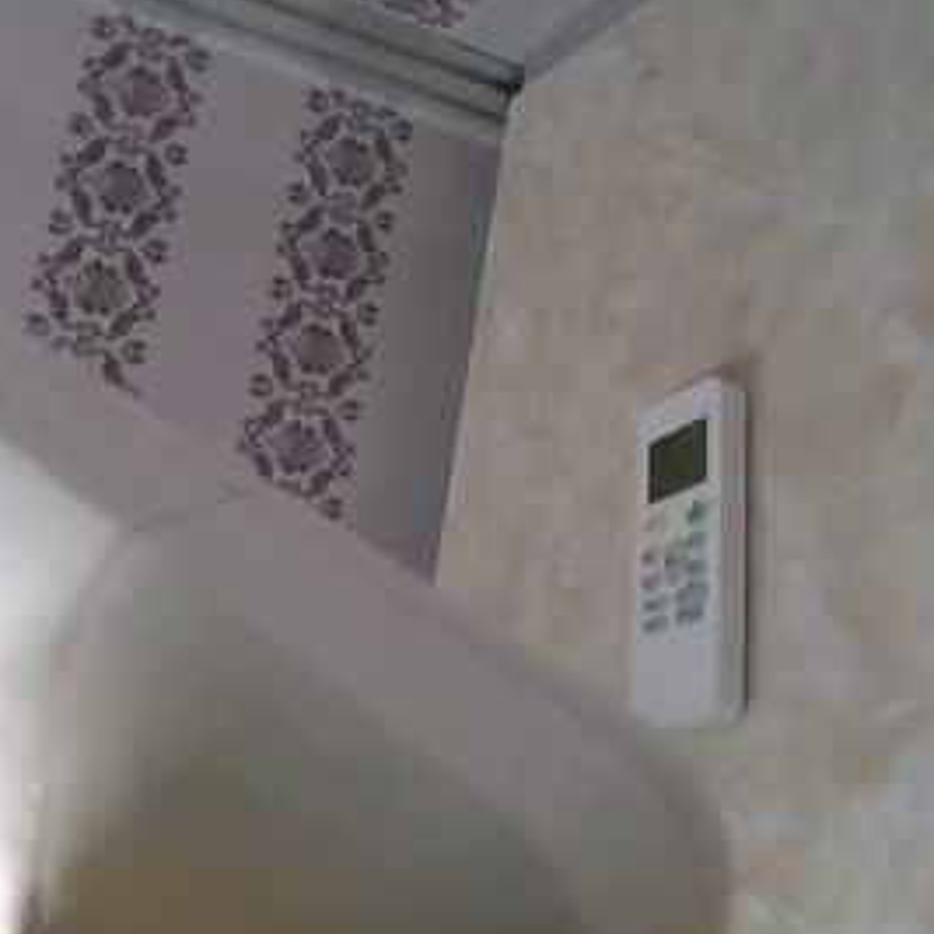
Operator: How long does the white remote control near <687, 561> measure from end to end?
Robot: 13.1cm
